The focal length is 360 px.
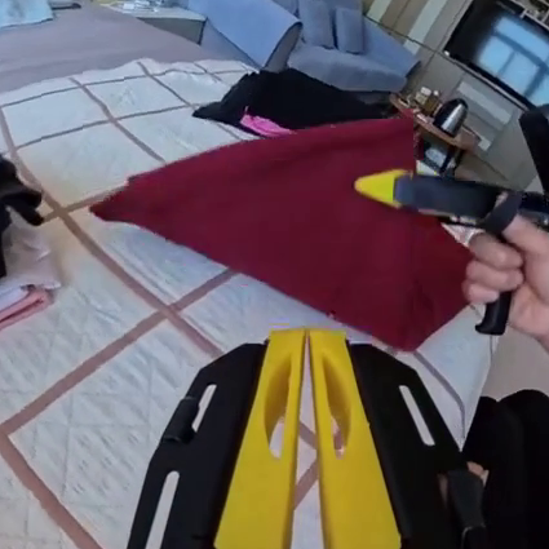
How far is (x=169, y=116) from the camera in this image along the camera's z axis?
659 mm

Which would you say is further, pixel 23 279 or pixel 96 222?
pixel 96 222

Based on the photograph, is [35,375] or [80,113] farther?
[80,113]

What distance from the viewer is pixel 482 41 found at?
279.2 centimetres

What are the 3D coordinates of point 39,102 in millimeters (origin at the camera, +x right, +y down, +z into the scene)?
(-455, -352, 591)

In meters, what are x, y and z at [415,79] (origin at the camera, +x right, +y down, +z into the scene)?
(1.377, -2.029, 3.275)

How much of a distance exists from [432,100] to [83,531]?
2690mm

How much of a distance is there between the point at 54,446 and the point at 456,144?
8.212ft

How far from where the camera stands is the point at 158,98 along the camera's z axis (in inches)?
28.08

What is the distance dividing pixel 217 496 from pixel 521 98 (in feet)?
13.064

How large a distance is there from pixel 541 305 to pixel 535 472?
0.360m

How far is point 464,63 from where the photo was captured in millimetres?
2978

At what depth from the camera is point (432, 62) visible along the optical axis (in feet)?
10.285

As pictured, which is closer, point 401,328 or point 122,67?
point 401,328

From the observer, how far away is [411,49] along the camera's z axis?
3.199m

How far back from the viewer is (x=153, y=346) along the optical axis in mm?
309

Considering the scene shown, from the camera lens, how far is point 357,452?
0.242 feet

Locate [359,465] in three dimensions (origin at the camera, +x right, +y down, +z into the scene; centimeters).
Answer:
(1.9, 4.2, 7.1)

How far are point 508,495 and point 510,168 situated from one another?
3.588 meters

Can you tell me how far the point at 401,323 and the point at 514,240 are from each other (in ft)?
0.587

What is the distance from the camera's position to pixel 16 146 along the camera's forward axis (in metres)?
0.469

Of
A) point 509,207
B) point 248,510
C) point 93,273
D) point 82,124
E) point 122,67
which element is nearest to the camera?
point 248,510

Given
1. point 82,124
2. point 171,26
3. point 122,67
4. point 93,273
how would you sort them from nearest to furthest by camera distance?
point 93,273, point 82,124, point 122,67, point 171,26
